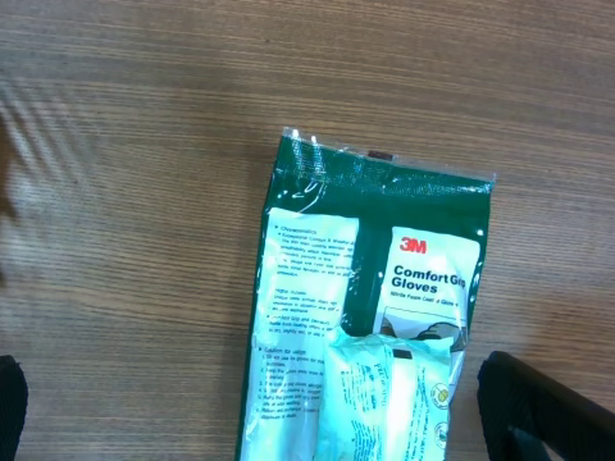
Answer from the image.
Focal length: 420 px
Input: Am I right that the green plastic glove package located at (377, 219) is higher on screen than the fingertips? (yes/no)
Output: Yes.
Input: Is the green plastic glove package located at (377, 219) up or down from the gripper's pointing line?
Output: The gripper should go down.
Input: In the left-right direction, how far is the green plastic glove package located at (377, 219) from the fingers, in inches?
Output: Around 2.5 in right.
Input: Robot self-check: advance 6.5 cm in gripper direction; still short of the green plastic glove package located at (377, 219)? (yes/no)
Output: yes
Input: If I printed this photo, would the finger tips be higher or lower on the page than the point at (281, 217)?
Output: In the photo, the finger tips appear lower than the point at (281, 217).
